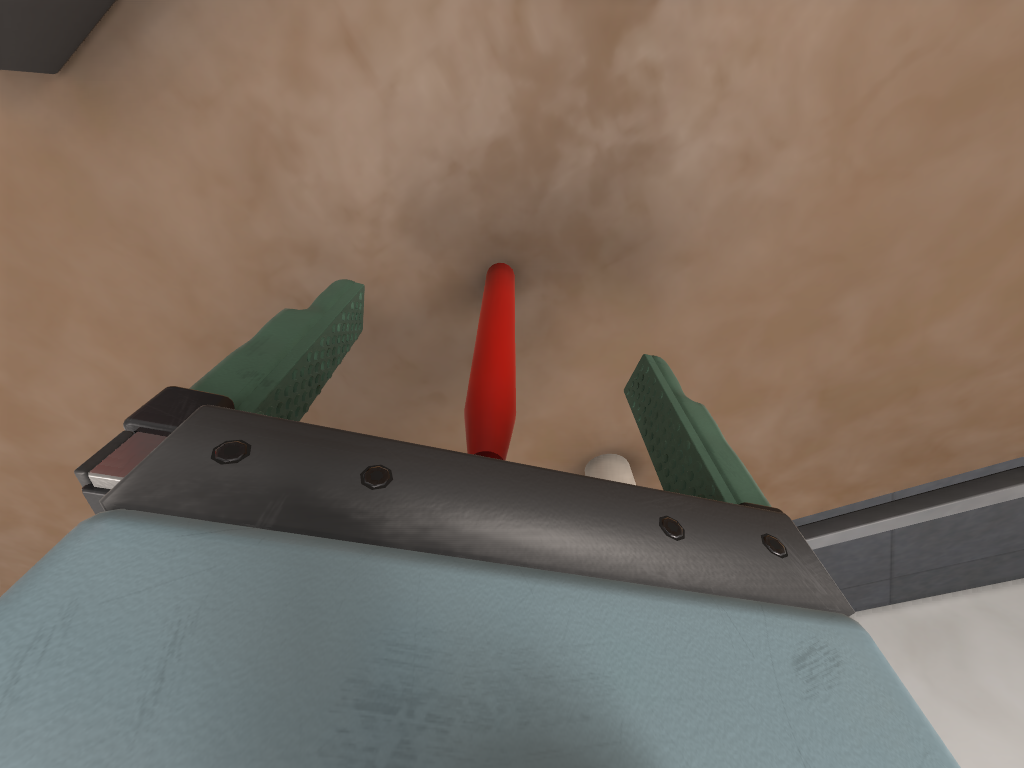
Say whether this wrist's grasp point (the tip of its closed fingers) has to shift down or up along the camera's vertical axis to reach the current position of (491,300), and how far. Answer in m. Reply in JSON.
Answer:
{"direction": "up", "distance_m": 0.020}

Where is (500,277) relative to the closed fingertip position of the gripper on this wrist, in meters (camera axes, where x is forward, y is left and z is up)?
(0.038, 0.003, 0.037)

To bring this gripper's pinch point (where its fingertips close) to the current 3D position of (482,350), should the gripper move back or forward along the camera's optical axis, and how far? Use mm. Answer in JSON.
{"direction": "back", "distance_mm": 19}

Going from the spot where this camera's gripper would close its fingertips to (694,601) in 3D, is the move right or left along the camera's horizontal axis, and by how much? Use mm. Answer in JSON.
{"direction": "right", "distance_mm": 29}

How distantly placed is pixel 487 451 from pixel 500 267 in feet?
0.434

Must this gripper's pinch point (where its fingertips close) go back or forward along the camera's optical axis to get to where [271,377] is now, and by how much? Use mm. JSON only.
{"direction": "back", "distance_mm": 64}

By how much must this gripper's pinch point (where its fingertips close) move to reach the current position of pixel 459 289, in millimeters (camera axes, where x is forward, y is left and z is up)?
(66, 28, 38)

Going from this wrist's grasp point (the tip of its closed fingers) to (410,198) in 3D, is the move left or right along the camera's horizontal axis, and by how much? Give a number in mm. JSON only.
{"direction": "left", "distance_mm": 49}

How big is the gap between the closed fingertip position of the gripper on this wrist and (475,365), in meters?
0.028

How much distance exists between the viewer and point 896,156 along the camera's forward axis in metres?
0.179

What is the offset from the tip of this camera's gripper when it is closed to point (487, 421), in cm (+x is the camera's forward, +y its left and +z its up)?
(-4.8, 0.4, -2.7)

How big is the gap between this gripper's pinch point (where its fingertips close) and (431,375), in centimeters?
11.4

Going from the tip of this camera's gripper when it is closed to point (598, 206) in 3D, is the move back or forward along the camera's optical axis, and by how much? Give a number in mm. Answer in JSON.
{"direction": "forward", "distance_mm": 40}

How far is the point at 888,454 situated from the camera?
29.5 centimetres

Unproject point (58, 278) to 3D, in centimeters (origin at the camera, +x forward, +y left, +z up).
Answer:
(21.4, 25.7, 6.0)

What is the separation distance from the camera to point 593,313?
8.89 inches

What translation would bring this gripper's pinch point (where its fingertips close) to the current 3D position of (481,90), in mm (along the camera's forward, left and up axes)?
(13, 11, 111)

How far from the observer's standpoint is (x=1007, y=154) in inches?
7.01

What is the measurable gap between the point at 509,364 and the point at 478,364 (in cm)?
1.1
